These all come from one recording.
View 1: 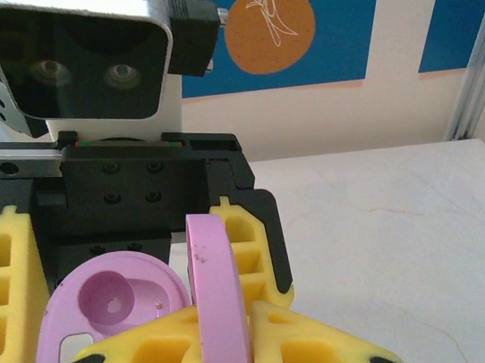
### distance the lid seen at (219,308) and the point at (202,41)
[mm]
77mm

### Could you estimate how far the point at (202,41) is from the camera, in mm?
That's 105mm.

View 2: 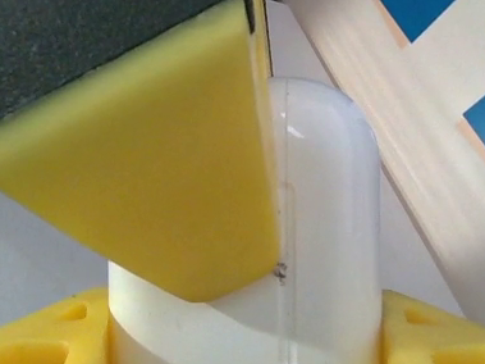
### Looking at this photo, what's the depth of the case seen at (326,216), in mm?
Depth: 73mm.

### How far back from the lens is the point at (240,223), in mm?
The point at (240,223) sits about 62mm away.

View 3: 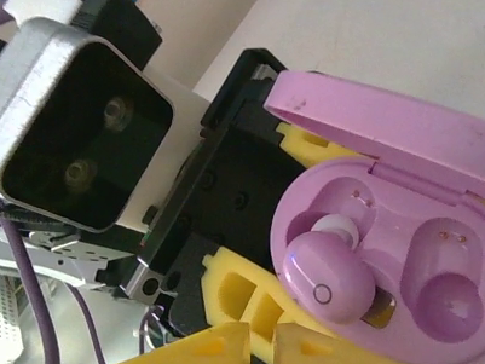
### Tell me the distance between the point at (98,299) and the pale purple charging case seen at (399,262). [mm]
roughly 687mm

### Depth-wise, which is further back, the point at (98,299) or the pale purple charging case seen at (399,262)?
The point at (98,299), by depth.

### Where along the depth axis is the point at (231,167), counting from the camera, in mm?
It's roughly 162mm from the lens.

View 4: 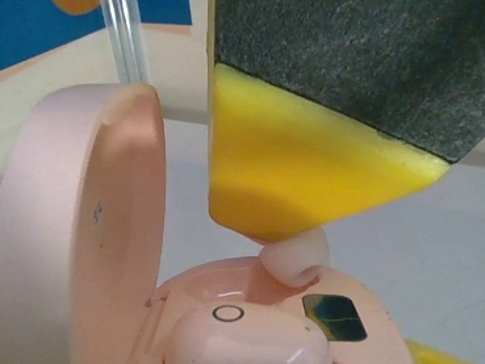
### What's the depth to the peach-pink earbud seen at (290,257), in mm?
About 88mm from the camera.

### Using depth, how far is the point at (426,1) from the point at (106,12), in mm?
Somewhere around 830mm.

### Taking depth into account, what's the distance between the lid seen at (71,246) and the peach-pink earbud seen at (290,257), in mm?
I get 47mm.

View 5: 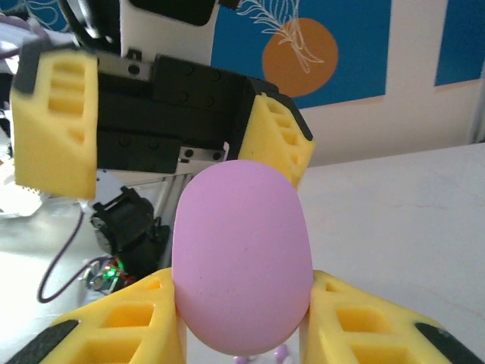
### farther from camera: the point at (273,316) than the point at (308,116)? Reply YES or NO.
NO

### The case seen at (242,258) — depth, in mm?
The depth is 81mm.

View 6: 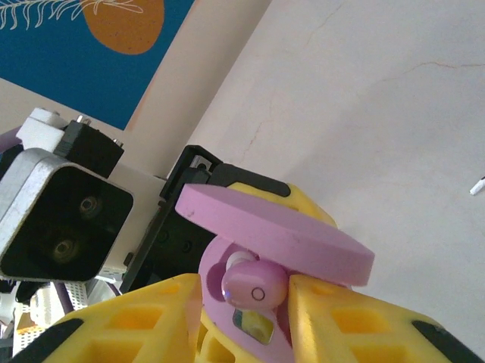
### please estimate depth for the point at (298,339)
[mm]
81mm from the camera.

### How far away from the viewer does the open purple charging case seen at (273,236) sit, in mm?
Roughly 76mm.

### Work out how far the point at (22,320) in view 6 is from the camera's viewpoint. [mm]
The point at (22,320) in view 6 sits about 835mm away.

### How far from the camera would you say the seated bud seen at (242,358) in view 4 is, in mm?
It's roughly 60mm from the lens.

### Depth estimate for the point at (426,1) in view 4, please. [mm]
I'd estimate 60mm.

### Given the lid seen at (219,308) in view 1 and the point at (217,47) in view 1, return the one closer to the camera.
The lid seen at (219,308) in view 1 is the nearer one.

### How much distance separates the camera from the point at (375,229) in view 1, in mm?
Close to 548mm.

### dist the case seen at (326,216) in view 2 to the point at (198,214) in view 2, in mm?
About 22mm.

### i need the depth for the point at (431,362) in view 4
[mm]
Approximately 74mm.

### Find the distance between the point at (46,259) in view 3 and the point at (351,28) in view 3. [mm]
Roughly 419mm in a straight line.

